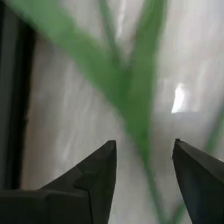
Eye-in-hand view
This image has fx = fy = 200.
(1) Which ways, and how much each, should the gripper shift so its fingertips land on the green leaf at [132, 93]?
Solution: Should be 8 mm left, 28 mm up and 11 mm forward.
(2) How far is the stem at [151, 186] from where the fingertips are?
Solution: Roughly 24 mm.
